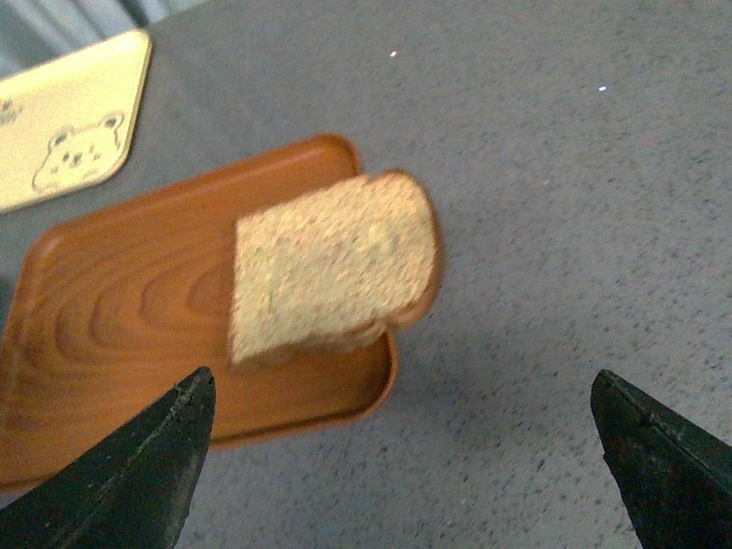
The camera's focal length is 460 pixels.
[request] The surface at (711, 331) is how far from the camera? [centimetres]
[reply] Roughly 23.2 centimetres from the viewpoint.
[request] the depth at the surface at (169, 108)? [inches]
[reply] About 17.9 inches.
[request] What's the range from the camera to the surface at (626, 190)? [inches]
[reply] It's 11.0 inches away.
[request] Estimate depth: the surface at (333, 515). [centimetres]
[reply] It's about 24.4 centimetres away.
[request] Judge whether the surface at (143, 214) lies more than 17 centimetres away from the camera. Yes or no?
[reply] Yes
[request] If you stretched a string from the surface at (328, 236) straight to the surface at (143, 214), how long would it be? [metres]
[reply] About 0.197 metres.
